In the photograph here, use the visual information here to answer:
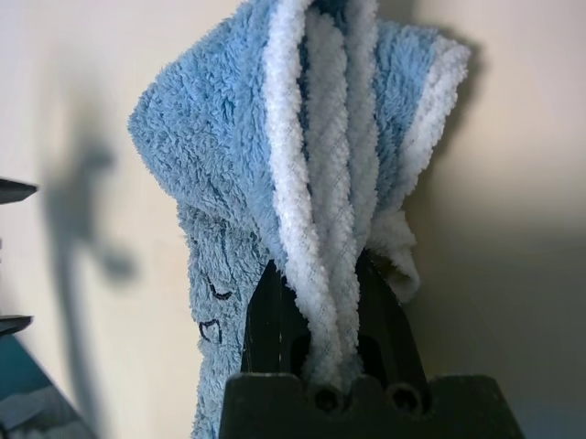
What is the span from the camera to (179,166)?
111 mm

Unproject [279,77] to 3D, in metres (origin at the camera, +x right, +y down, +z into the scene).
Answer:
(-0.002, -0.032, 0.081)

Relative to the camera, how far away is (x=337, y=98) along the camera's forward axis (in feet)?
0.285

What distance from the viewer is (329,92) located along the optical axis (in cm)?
8.7

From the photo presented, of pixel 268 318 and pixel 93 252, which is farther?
pixel 93 252

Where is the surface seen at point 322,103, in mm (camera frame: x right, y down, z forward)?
(8, -28, 86)

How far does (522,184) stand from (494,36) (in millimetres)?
40

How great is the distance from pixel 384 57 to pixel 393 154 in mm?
24

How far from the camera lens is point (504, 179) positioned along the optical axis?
94 millimetres

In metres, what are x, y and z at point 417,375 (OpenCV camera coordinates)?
(0.025, 0.031, 0.070)

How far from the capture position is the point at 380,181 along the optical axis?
0.097 meters

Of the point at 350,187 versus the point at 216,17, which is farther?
the point at 216,17

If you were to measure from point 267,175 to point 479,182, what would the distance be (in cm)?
5.9

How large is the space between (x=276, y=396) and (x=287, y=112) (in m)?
0.058

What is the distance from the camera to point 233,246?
0.385 feet

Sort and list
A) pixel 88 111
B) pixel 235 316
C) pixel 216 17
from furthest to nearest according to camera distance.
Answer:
pixel 88 111
pixel 216 17
pixel 235 316

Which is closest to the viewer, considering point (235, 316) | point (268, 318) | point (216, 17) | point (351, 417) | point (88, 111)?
point (351, 417)

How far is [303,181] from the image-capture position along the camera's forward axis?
82 mm

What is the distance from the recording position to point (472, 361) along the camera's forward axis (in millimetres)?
109

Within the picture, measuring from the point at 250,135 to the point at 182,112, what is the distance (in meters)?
0.031

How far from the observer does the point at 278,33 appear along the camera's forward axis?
8.1cm

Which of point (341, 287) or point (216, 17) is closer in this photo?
point (341, 287)
